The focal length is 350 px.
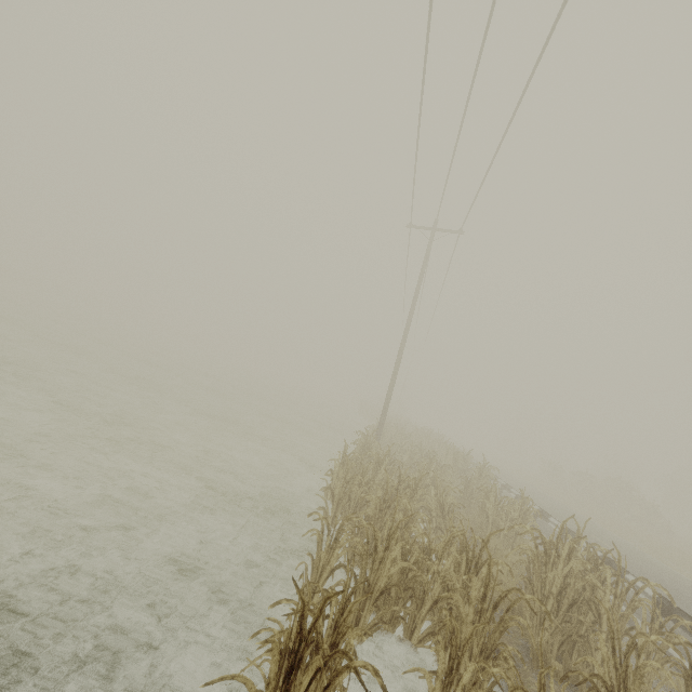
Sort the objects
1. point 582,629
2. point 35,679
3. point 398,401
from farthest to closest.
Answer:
point 398,401
point 582,629
point 35,679

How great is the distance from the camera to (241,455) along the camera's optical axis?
1098 centimetres

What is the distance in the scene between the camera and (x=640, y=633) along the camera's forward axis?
344 cm

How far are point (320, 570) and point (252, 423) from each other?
12.2m

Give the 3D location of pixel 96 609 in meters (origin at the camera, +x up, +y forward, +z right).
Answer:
(-2.93, 3.85, -2.77)

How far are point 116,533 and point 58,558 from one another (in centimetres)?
87

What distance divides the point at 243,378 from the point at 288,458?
26125 mm

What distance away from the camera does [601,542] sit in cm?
1453

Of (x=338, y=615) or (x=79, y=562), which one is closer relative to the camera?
(x=338, y=615)

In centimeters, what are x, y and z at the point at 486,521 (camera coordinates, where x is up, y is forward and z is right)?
(-500, 985, 399)

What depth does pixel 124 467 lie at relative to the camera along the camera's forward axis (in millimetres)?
7414

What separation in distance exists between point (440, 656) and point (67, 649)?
351cm

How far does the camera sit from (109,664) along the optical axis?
331cm

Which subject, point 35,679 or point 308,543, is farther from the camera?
point 308,543

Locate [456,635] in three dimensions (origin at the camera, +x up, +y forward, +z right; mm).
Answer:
(-2542, 3041, 974)

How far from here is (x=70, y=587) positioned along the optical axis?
13.1 feet

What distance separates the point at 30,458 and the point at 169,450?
10.2 ft

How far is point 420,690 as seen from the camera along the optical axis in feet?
14.1

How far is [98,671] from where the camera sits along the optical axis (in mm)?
3209

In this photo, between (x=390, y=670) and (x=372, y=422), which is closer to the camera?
(x=390, y=670)

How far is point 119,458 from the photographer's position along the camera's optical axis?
7734 mm

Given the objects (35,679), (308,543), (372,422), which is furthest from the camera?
(372,422)
